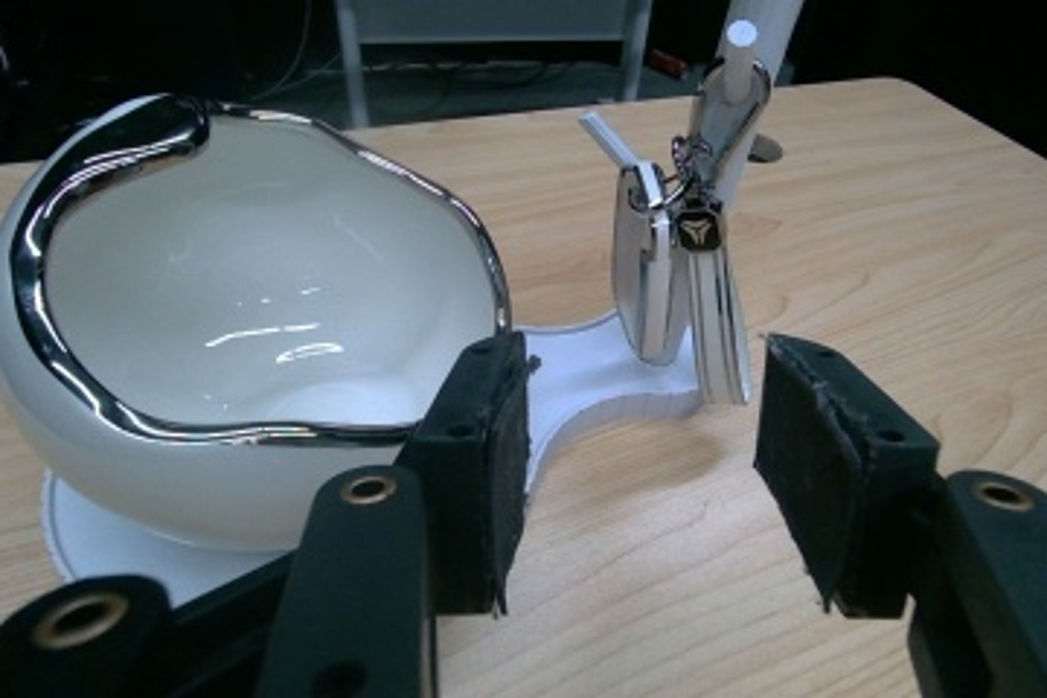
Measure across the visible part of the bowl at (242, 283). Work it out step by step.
Real size ≈ 12.8 cm
Opposite edges: (67, 481), (363, 148)
Size in the image = √((363 - 67)² + (481 - 148)²) = 446 px
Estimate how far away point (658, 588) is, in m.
0.221
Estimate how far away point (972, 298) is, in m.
0.367
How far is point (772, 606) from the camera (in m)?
0.221
